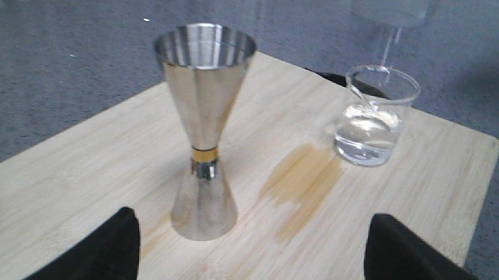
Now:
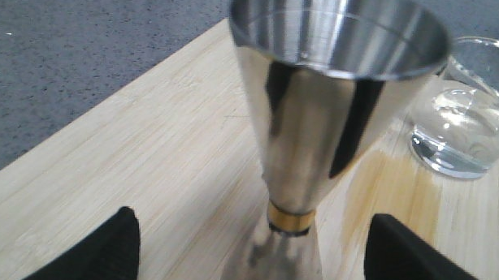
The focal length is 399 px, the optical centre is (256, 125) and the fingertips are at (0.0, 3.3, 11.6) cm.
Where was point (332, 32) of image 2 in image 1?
[214, 52]
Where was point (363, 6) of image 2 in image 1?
[227, 38]
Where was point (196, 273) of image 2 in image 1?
[159, 199]
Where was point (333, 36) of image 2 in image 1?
[213, 52]
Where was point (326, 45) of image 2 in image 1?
[210, 57]
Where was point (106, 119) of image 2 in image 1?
[125, 112]
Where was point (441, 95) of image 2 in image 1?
[350, 106]
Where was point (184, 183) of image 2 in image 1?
[166, 151]
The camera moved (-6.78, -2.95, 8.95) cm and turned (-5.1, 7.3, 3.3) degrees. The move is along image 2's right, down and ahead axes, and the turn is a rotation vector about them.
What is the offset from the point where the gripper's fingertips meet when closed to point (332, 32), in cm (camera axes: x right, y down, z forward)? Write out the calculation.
Same point in image 1: (214, 52)
Lens distortion: small
With the camera's turn undone = (214, 52) rotated by (5.1, -7.3, -3.3) degrees = (155, 17)
Parallax in x = 155 - 332 = -177 px
Pixels from centre = 155 - 256 = -101 px
Depth = (focal length · move right - pixels from centre · move ahead) / parallax = (399 · (-6.78) - (-101) · 8.95) / (-177) = (-2705.22 - (-903.95)) / (-177) = -1801.27 / (-177) = 10.2 cm
Right of the camera = (x - centre x) · depth / focal length = (332 - 256) · 10.2 / 399 = 1.9 cm
Down from the camera = (y - centre y) · depth / focal length = (32 - 125) · 10.2 / 399 = -2.4 cm
From the fingertips = (right, down, depth) - fingertips = (1.9, -2.4, 10.2) - (0.0, 3.3, 11.6) = (1.9, -5.7, -1.4) cm
Between the fingers? no
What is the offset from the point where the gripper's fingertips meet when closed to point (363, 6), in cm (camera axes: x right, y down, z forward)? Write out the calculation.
Same point in image 1: (227, 38)
Lens distortion: small
With the camera's turn undone = (227, 38) rotated by (5.1, -7.3, -3.3) degrees = (168, 1)
Parallax in x = 168 - 363 = -195 px
Pixels from centre = 168 - 256 = -88 px
Depth = (focal length · move right - pixels from centre · move ahead) / parallax = (399 · (-6.78) - (-88) · 8.95) / (-195) = (-2705.22 - (-787.6)) / (-195) = -1917.62 / (-195) = 9.8 cm
Right of the camera = (x - centre x) · depth / focal length = (363 - 256) · 9.8 / 399 = 2.6 cm
Down from the camera = (y - centre y) · depth / focal length = (6 - 125) · 9.8 / 399 = -2.9 cm
From the fingertips = (right, down, depth) - fingertips = (2.6, -2.9, 9.8) - (0.0, 3.3, 11.6) = (2.6, -6.2, -1.8) cm
Between the fingers? no
